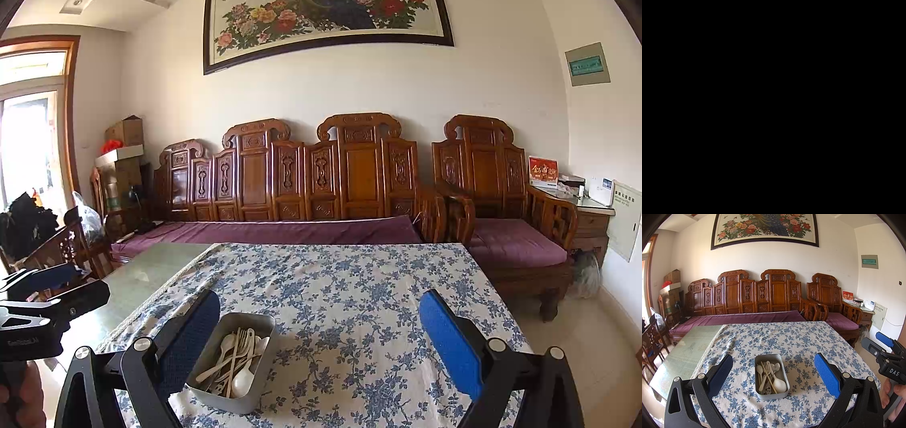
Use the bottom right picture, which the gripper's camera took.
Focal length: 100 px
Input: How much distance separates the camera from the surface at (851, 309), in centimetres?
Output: I'd say 124.7 centimetres.
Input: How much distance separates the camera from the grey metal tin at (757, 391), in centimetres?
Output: I'd say 31.3 centimetres.
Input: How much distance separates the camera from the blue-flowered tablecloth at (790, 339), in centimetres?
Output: I'd say 67.4 centimetres.
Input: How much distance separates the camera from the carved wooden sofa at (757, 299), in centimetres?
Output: I'd say 145.9 centimetres.
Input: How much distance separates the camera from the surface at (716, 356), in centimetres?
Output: I'd say 50.2 centimetres.
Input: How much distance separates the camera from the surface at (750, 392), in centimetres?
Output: I'd say 33.2 centimetres.
